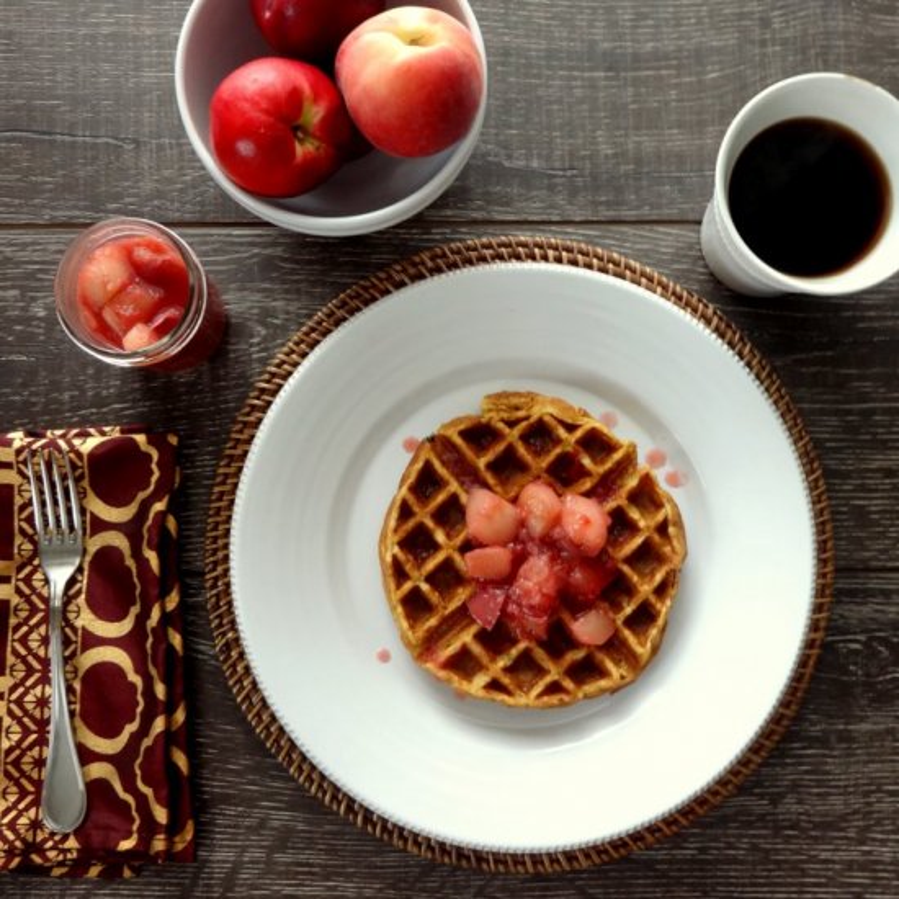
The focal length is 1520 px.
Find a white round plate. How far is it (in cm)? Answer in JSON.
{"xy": [348, 612], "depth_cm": 75.4}
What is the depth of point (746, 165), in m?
0.722
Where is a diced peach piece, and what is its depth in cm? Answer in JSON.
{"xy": [103, 275], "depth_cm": 71.3}
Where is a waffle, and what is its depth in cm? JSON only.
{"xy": [445, 540], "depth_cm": 72.9}
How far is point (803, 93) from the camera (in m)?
0.707
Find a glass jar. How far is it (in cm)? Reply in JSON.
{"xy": [138, 296], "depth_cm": 71.7}
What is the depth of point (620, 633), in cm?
72.7
